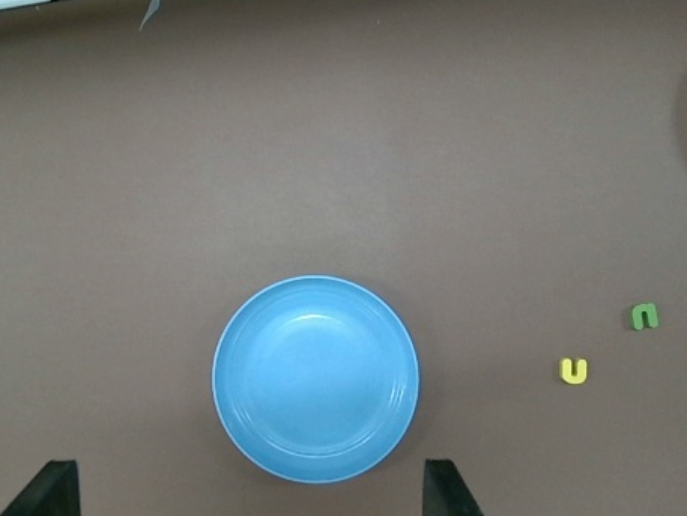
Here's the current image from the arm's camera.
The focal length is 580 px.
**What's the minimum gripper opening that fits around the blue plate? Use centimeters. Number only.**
19.7

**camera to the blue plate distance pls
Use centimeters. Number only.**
57.5

